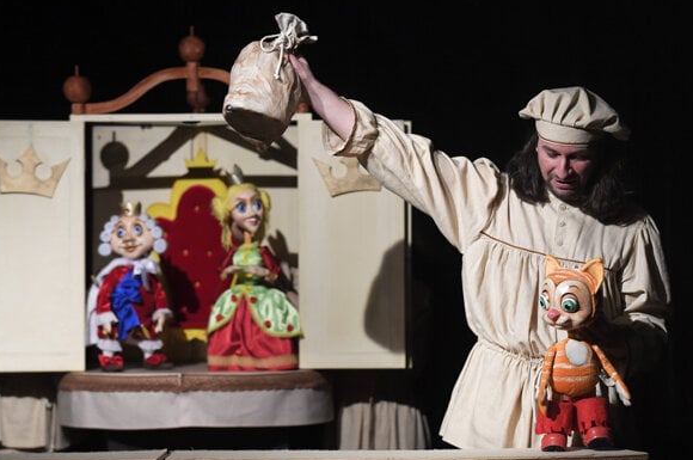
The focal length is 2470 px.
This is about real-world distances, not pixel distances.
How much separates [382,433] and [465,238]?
11.0ft

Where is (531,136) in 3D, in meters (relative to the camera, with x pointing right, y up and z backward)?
(0.44, 0.22, -5.92)

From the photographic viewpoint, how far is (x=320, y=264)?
8.61 m

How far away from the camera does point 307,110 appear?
886 centimetres

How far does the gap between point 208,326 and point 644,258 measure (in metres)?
3.41

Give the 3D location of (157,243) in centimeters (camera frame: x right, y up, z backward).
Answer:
(-69, -5, -895)

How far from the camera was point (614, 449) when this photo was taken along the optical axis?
5.05 metres

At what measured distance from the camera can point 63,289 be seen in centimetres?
865

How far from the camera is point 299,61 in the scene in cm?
566

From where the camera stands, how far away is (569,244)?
18.6ft

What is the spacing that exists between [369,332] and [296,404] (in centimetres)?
36

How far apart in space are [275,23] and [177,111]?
101 centimetres

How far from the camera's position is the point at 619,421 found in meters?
5.69

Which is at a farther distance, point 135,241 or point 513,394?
point 135,241

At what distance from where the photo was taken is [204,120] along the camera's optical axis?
876 centimetres

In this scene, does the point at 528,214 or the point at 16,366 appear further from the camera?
the point at 16,366

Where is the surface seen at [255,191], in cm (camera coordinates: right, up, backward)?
(-33, 14, -891)

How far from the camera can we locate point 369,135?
5.61 m

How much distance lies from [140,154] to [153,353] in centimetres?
101

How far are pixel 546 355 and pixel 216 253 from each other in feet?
14.8
